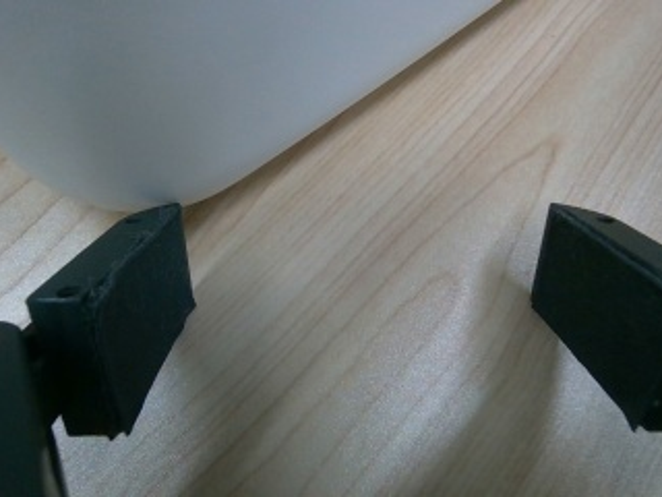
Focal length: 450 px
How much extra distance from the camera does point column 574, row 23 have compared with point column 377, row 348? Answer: 1.6 inches
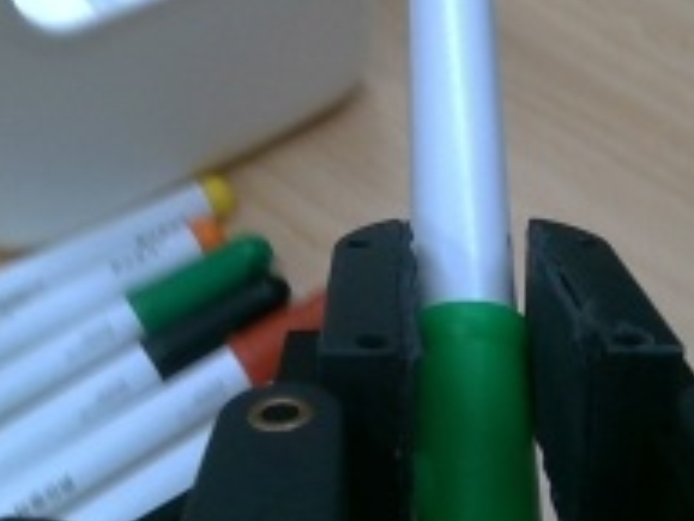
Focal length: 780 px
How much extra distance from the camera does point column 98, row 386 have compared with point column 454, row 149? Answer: 4.0 inches
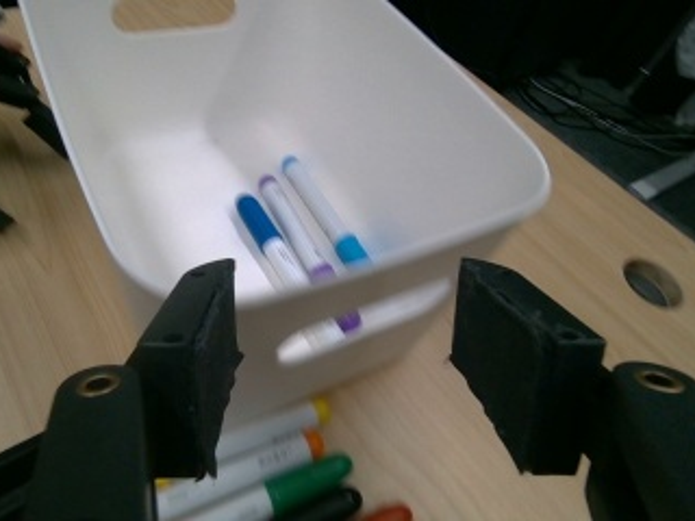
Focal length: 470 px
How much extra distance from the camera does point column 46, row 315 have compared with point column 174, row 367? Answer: 7.8 inches
